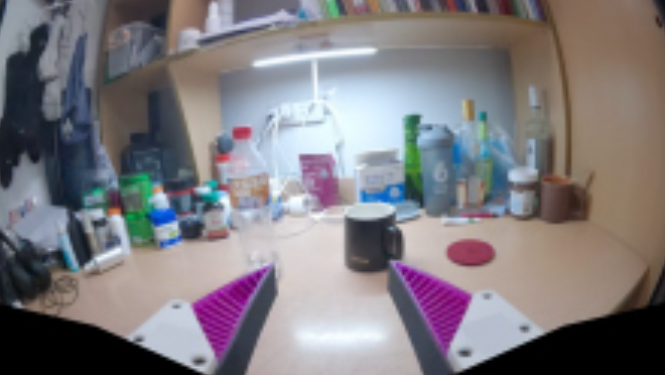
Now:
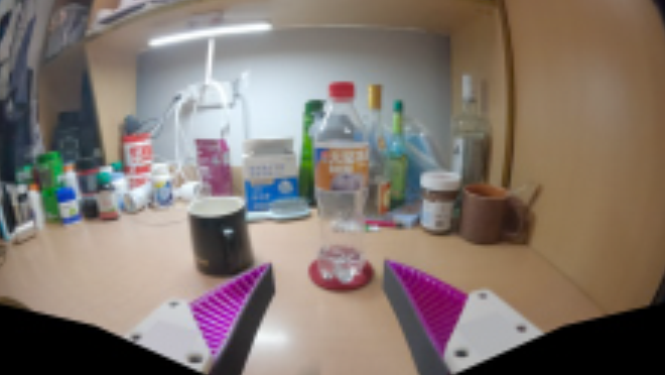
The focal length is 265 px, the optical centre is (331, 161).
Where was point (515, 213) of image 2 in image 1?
[576, 195]
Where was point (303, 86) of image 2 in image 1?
[394, 100]
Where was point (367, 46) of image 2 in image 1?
[440, 62]
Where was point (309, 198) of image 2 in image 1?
[417, 200]
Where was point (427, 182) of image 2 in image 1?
[514, 177]
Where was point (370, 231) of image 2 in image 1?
[473, 222]
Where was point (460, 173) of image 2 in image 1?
[535, 168]
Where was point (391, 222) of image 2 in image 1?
[487, 213]
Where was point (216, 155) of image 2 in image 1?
[324, 169]
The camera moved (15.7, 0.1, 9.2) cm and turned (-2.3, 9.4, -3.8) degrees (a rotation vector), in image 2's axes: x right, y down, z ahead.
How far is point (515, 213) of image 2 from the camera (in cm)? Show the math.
Same point in image 1: (576, 195)
Lens distortion: too large to triangulate
Depth by eye ~ 41.6 cm
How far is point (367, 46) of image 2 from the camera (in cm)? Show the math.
Same point in image 1: (440, 62)
Lens distortion: too large to triangulate
Depth by eye ~ 77.5 cm
